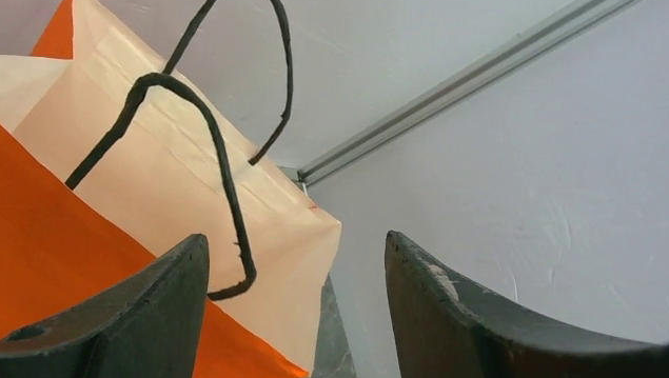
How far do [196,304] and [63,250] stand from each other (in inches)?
4.78

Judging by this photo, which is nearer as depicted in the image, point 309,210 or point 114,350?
point 114,350

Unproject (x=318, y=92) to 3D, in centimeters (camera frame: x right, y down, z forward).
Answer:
(-2.1, -12.1, 56.9)

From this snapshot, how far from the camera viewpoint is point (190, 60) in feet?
1.45

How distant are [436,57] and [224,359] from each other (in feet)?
1.53

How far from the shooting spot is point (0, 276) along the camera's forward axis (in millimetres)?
229

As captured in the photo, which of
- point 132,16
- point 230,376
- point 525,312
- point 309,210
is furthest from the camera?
point 132,16

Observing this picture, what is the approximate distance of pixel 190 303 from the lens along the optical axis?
115 mm

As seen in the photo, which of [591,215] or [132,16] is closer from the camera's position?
[132,16]

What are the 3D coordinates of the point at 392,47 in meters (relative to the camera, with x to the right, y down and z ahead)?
(0.066, -0.163, 0.532)

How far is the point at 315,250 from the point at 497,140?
1.341 feet

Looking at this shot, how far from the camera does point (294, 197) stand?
0.945 ft

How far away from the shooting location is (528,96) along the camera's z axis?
23.28 inches

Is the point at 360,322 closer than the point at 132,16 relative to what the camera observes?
No

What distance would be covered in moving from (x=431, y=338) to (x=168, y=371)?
57 mm

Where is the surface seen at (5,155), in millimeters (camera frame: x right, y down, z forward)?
(-131, -13, 171)

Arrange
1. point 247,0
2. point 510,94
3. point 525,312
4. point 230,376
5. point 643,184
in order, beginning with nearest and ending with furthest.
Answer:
1. point 525,312
2. point 230,376
3. point 247,0
4. point 643,184
5. point 510,94

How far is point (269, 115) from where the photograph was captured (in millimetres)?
582

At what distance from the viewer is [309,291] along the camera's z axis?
0.26 m

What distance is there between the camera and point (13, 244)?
20.9cm

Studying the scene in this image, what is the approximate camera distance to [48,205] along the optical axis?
0.610ft

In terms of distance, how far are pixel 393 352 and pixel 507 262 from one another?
0.700 feet

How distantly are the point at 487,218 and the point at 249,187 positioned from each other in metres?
0.42
